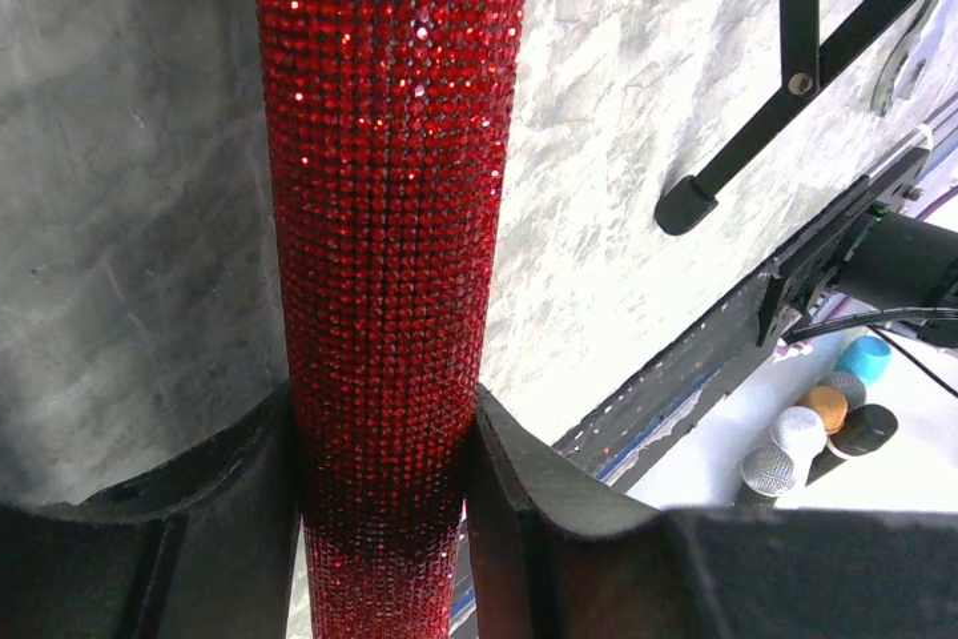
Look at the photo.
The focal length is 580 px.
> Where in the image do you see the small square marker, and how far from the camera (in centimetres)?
Not found.
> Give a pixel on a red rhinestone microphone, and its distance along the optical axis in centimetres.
(390,226), 8 centimetres
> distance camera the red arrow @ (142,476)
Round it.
No red arrow in view.
